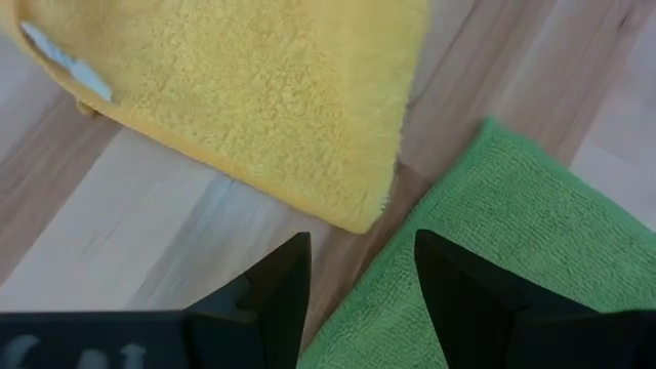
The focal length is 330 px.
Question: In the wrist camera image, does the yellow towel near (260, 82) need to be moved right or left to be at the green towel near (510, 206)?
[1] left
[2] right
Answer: 2

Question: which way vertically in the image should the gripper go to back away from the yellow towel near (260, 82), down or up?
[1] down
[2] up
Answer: 1

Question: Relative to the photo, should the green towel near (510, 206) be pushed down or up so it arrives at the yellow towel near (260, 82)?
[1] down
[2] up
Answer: 2

